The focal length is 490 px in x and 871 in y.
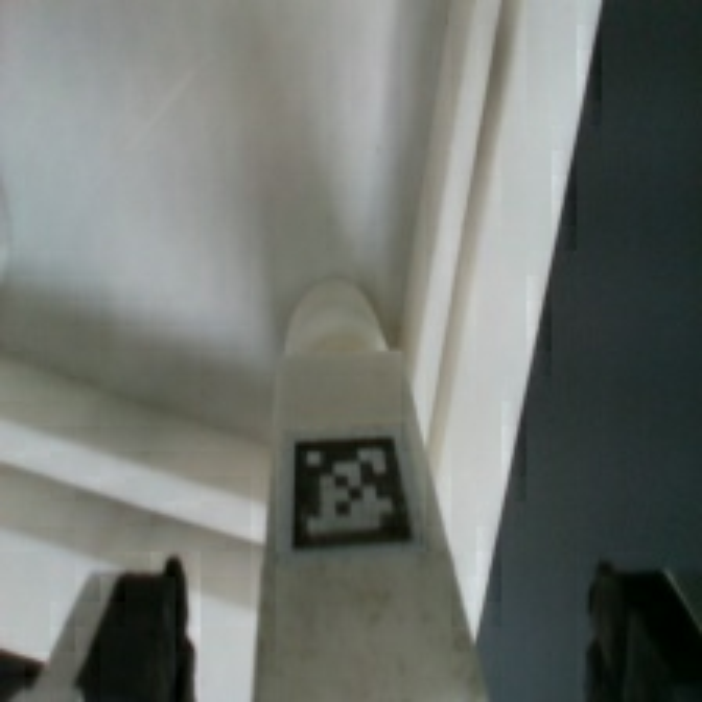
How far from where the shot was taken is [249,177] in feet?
0.487

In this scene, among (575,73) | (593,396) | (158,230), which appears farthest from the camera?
(593,396)

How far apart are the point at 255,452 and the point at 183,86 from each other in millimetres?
65

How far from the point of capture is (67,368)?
151 mm

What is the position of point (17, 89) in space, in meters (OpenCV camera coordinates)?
(-0.095, -0.041, 0.139)

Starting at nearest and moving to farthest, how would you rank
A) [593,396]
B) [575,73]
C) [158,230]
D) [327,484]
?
[327,484]
[575,73]
[158,230]
[593,396]

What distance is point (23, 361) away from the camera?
0.149 m

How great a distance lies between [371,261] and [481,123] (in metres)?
0.042

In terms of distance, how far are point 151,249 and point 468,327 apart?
94mm

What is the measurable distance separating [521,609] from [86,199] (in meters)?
0.164

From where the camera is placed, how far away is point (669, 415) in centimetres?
17.7

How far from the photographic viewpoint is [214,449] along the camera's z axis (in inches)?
5.90

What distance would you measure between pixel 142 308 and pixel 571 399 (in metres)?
0.142

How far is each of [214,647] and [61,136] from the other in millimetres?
93

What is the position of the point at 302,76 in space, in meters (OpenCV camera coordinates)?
(-0.016, -0.045, 0.146)

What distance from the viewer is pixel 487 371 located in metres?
0.136

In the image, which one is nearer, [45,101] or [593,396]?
[45,101]

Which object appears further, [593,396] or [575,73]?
[593,396]

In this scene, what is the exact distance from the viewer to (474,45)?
0.128 m

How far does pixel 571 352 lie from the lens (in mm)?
170

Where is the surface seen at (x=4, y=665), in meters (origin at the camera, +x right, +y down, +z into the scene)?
(-0.116, 0.059, 0.162)

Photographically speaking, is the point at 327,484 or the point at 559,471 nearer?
the point at 327,484

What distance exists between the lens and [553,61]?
127mm
